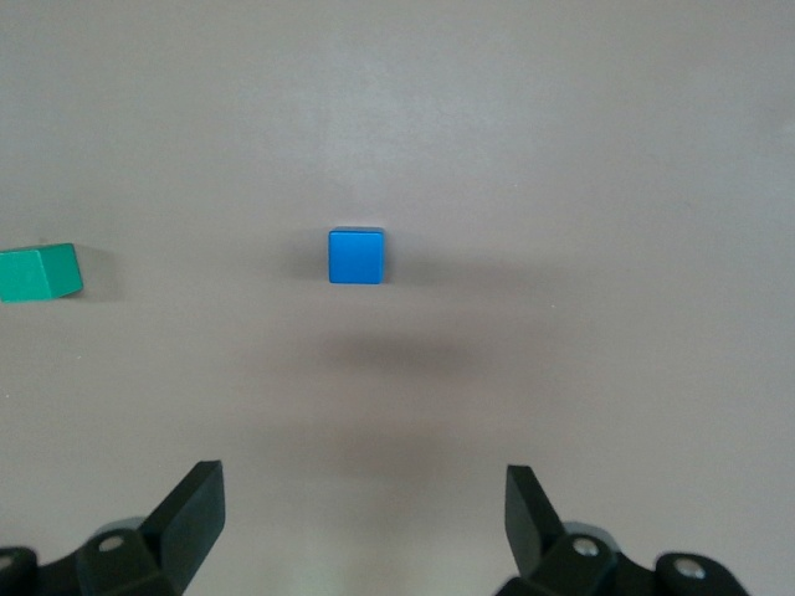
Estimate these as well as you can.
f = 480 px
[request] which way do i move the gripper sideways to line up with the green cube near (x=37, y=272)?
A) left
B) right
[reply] A
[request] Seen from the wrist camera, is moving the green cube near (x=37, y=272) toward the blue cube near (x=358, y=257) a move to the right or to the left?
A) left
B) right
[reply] B
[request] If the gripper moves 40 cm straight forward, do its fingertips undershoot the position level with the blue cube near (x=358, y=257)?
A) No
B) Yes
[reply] A
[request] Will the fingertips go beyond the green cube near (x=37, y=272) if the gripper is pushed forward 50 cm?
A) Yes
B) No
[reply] A
